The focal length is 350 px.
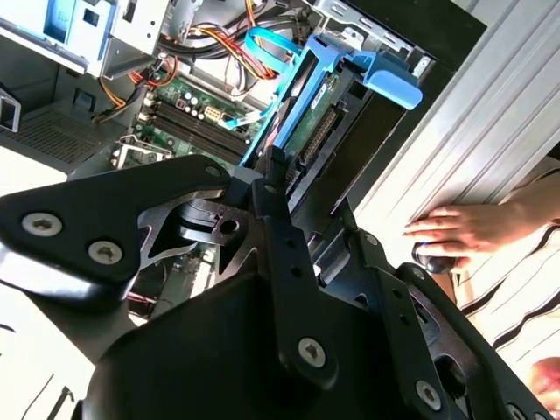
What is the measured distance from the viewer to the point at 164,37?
35.3 cm

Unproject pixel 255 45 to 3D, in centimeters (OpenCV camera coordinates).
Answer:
(-1.7, -12.3, 26.0)

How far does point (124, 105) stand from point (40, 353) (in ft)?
1.32

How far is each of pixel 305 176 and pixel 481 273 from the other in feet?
2.37

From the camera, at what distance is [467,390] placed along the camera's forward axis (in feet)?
0.29

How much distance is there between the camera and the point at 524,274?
617mm

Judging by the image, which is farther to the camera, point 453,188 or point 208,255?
point 208,255

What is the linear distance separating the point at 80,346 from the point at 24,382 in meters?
1.69

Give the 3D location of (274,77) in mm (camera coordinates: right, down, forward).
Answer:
(-5, -149, 392)

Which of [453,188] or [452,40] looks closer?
[452,40]

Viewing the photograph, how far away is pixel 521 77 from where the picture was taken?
429 millimetres

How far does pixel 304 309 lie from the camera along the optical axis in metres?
0.07

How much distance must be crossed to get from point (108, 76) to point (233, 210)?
0.25m

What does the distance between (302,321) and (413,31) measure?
25.4 cm

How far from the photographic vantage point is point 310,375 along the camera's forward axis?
0.06 meters

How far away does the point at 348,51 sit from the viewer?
0.15m

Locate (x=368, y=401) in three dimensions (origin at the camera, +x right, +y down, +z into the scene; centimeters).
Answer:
(1.8, 3.8, 6.8)

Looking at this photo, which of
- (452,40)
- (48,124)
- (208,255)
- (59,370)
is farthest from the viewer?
(208,255)

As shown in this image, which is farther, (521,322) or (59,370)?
(521,322)

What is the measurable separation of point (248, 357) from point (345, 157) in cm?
8.7

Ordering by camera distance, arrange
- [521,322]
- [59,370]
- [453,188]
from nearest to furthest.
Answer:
[59,370] < [453,188] < [521,322]

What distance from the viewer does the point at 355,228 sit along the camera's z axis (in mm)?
134

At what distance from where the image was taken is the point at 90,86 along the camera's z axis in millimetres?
434
